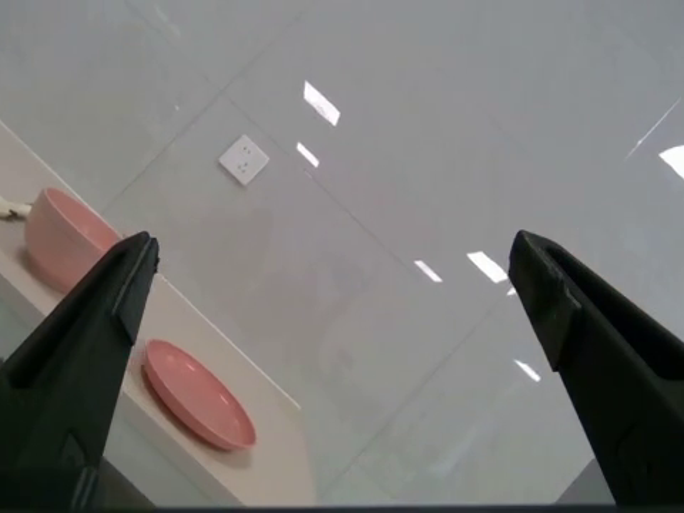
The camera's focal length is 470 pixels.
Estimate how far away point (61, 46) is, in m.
1.101
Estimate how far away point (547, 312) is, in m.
0.104
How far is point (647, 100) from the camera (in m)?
1.102
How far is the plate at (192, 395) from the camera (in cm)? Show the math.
Physical size ≈ 16.5 cm
Endpoints: (143, 351), (250, 448)
Size in pixels = sqrt((250 - 143)^2 + (448 - 351)^2) = 144 px
Distance = focal length * physical size / size in pixels = 470 * 16.5 / 144 = 53.9 cm
